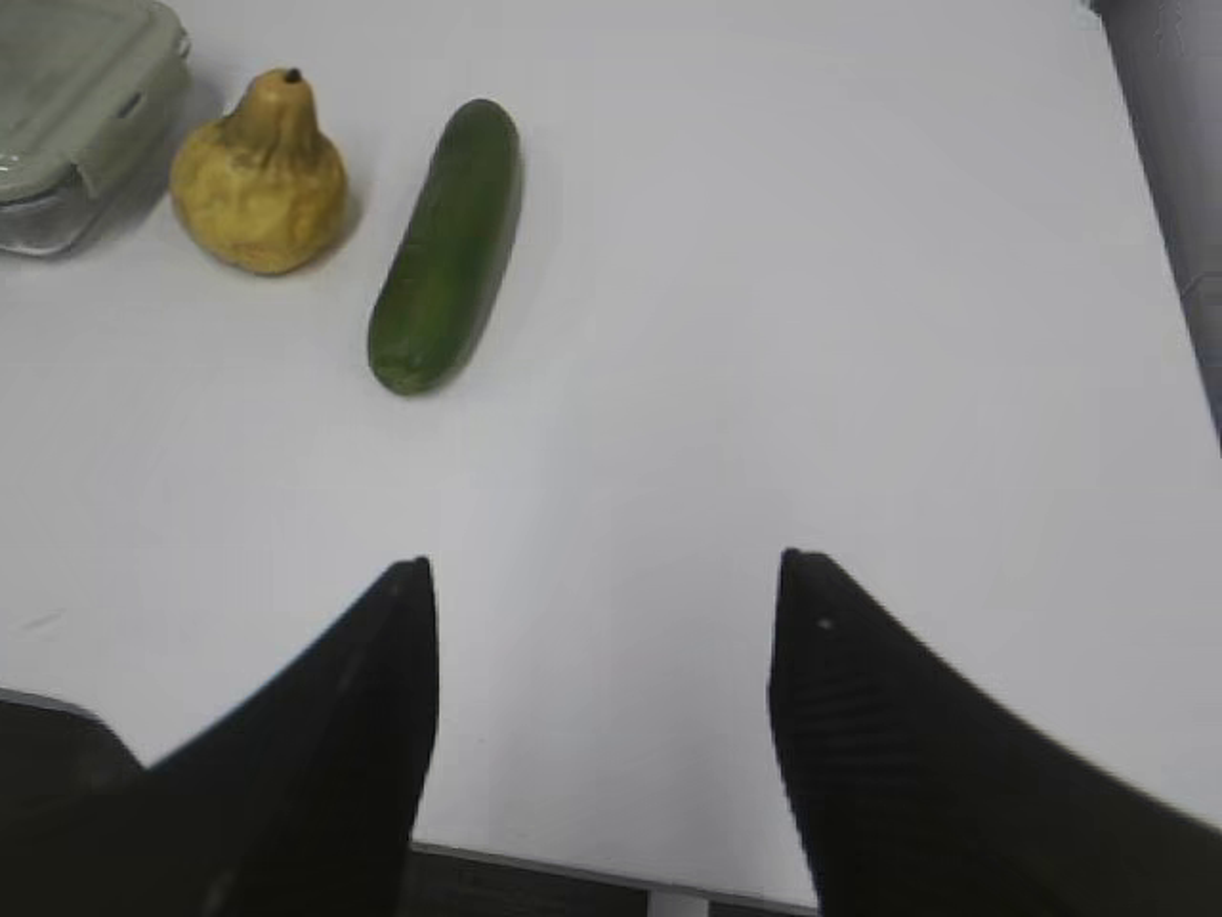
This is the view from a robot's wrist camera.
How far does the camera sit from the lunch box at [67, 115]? Estimated at 389 mm.
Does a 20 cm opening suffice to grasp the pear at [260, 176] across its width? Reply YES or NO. YES
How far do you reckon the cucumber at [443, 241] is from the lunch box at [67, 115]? Just about 161 mm.
